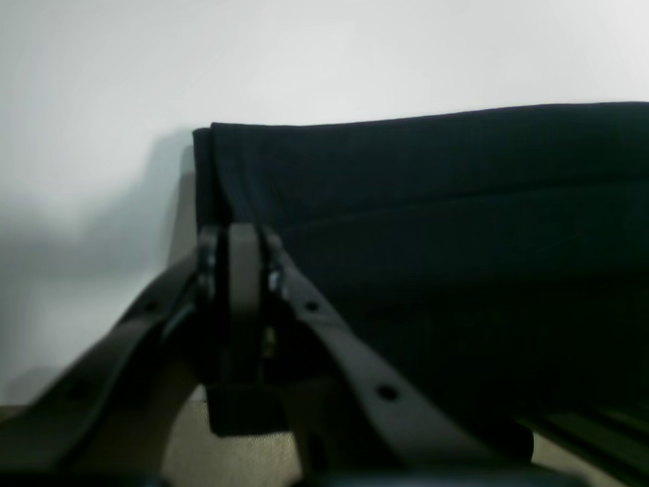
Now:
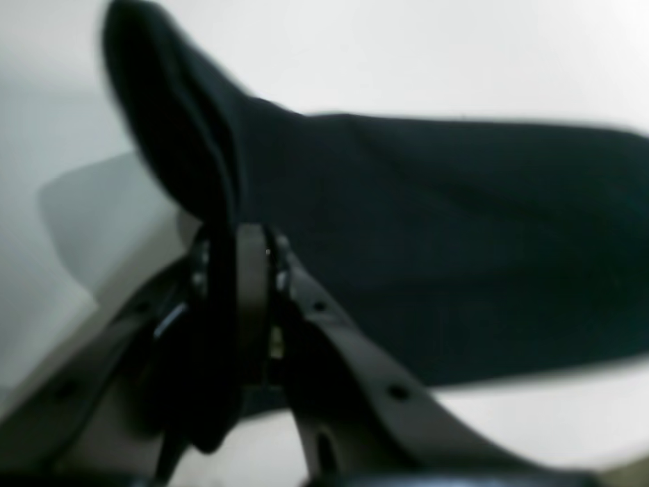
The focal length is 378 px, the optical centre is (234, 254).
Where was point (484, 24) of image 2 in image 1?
out of view
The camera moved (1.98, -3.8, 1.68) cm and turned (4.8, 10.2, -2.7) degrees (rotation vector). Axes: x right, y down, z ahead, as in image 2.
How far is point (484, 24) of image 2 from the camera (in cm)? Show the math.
Same point in image 1: out of view, so can't triangulate
Depth ≈ 23.9 cm
